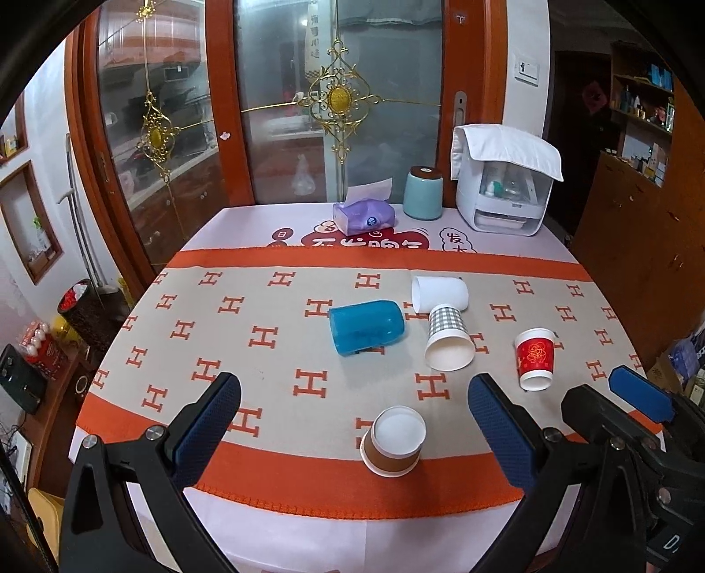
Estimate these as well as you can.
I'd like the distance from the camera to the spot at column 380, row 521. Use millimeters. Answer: 229 millimeters.
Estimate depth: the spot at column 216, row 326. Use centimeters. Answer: 44.4 centimeters.
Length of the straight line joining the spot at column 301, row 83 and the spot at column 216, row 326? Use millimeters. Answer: 688 millimeters.
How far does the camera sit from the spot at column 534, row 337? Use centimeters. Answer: 33.7 centimeters.
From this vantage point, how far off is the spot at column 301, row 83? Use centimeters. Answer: 58.6 centimeters.
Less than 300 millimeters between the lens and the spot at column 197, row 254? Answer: No.
